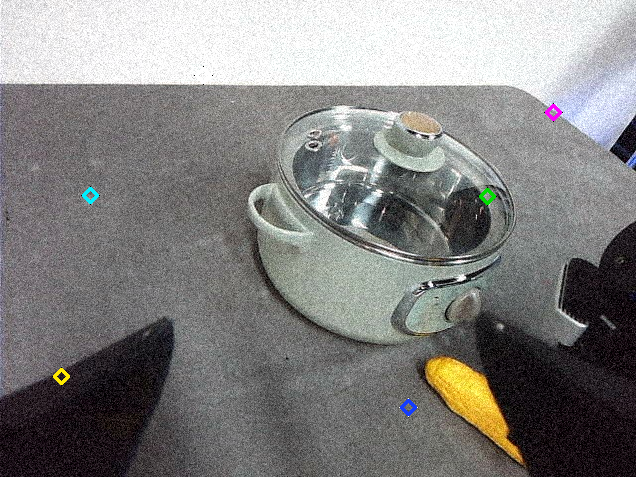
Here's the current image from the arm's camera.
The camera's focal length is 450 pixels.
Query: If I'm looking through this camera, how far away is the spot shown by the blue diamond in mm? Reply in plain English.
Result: 418 millimetres from the camera.
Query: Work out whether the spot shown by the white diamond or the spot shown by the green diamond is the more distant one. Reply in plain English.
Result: I'd go with the spot shown by the white diamond.
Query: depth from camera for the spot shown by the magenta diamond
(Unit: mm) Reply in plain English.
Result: About 1030 millimetres.
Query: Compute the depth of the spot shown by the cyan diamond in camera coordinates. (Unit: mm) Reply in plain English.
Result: It's about 515 millimetres away.
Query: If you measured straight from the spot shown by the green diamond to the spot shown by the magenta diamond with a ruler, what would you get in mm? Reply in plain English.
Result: Approximately 695 millimetres.
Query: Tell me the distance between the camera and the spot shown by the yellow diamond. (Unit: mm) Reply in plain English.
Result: I'd estimate 93 millimetres.
